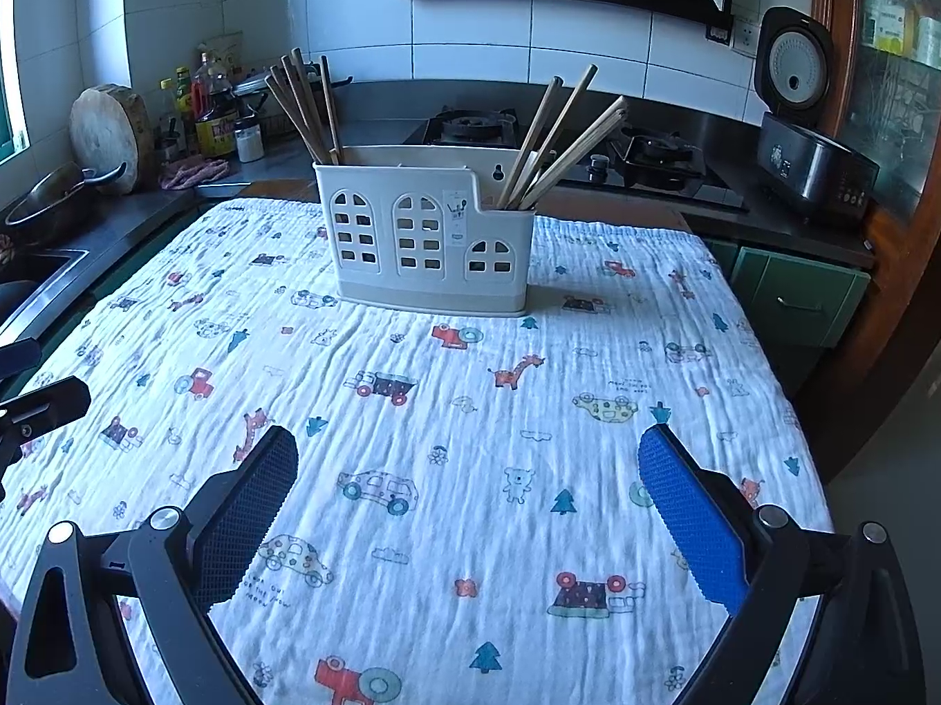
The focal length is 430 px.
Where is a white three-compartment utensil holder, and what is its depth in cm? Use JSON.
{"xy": [417, 238], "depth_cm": 36.0}
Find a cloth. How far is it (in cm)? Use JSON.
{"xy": [467, 562], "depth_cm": 21.6}
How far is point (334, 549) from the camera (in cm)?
21.7
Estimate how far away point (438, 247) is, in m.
0.364
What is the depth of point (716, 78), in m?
0.917
